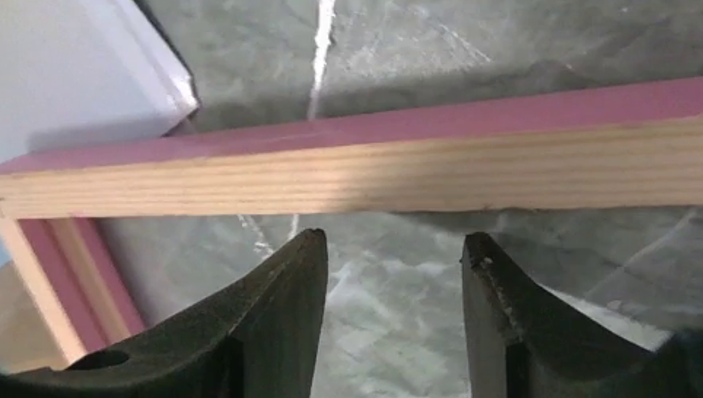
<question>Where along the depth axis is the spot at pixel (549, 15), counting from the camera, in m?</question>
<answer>0.12 metres</answer>
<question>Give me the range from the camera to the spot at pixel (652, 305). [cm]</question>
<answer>13 centimetres</answer>
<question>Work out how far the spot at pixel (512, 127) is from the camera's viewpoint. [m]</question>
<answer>0.11 metres</answer>
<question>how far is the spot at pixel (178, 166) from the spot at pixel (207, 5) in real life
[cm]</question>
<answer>4 centimetres</answer>
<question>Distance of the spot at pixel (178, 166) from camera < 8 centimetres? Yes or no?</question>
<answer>No</answer>
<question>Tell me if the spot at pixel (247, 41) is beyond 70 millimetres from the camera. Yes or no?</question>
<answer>Yes</answer>
